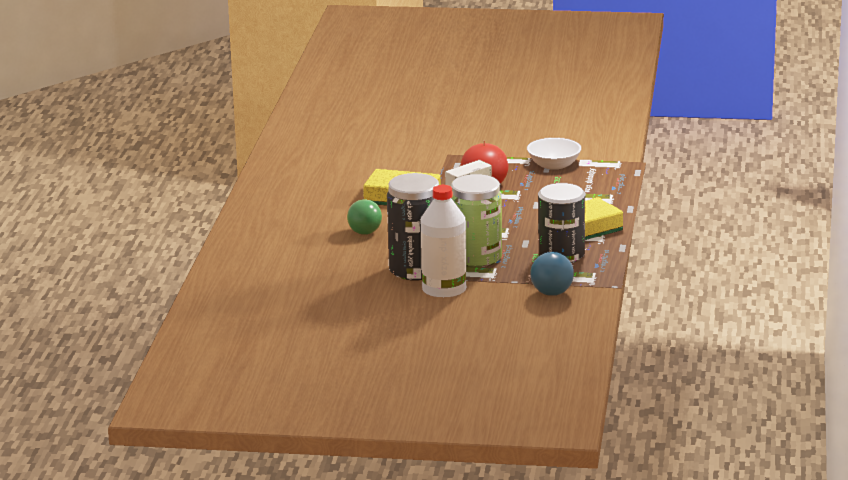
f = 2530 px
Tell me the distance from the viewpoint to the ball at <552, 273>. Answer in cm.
385 cm
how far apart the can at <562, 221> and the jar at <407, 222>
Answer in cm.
25 cm
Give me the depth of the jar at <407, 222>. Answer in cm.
390 cm
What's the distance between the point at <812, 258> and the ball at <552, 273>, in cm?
206 cm
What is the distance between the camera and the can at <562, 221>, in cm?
396 cm
